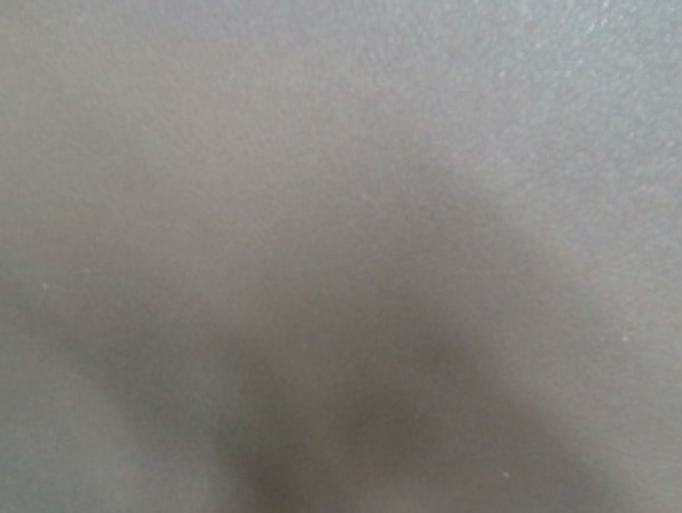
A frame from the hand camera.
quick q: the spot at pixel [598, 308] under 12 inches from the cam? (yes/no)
yes
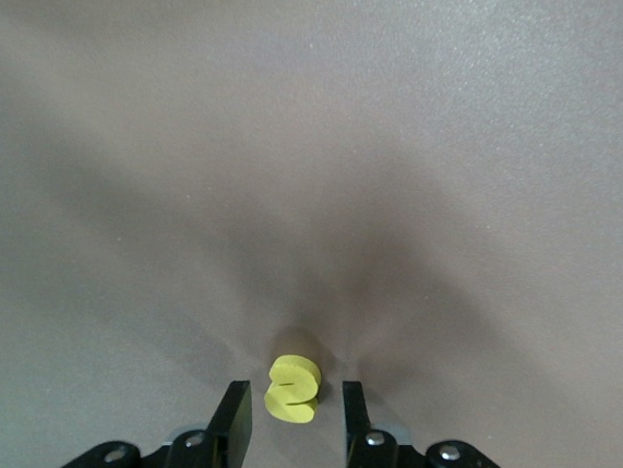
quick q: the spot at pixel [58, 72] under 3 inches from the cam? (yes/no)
no
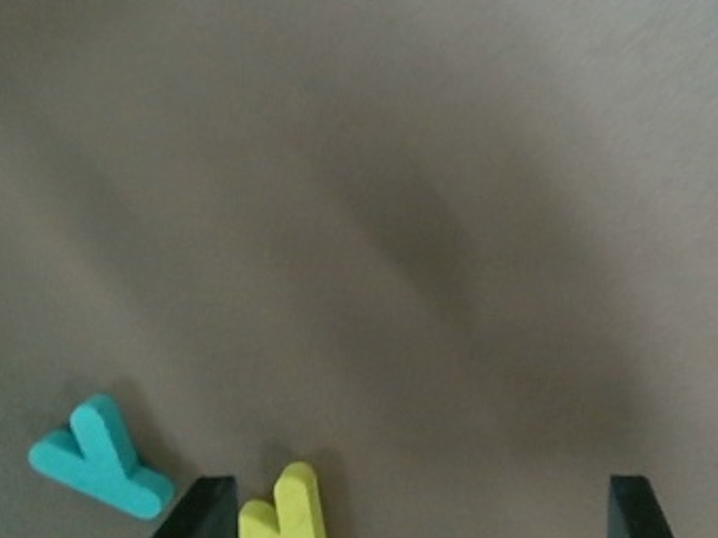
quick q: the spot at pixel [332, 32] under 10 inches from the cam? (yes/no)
yes
